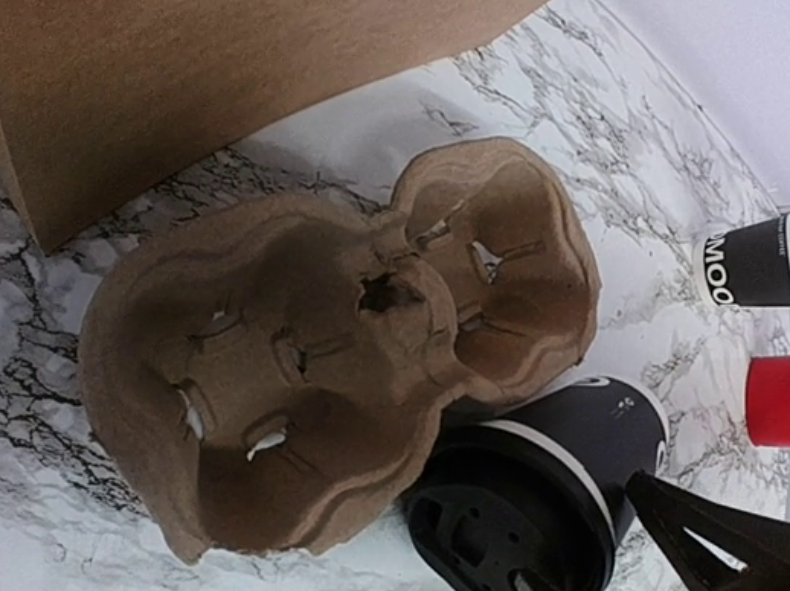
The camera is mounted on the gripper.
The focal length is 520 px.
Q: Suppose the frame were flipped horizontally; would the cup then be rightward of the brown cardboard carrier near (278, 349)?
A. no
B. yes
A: A
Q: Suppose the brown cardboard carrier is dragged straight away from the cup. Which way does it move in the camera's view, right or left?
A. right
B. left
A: B
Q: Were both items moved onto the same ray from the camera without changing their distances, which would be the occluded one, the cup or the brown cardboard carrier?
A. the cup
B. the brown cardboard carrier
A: A
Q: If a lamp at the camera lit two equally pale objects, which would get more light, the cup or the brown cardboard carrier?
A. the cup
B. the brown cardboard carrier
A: B
